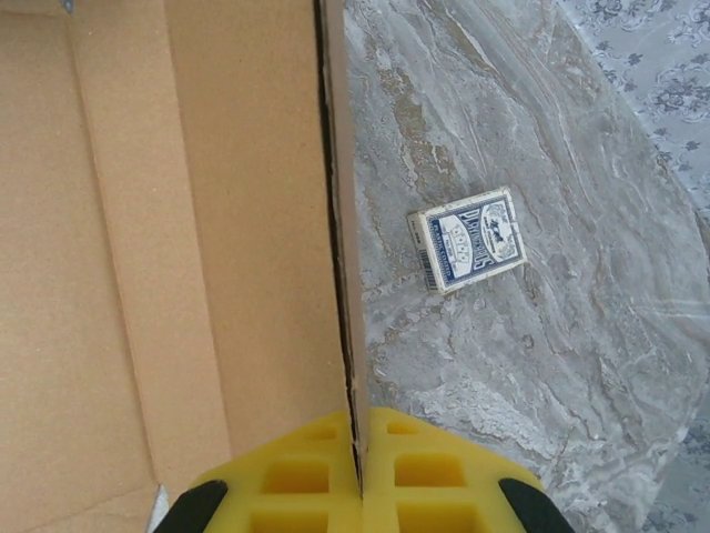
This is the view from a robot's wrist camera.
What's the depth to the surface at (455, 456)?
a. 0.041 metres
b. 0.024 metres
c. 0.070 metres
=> c
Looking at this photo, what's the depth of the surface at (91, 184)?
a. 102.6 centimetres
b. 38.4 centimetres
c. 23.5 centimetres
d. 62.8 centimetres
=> c
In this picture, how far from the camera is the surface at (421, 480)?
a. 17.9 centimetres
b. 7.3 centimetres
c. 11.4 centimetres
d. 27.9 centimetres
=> b
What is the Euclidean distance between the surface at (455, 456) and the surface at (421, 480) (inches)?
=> 0.3 inches
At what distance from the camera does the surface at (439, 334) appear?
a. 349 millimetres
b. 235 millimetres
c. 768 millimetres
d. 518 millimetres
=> a
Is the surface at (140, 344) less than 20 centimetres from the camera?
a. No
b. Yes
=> a
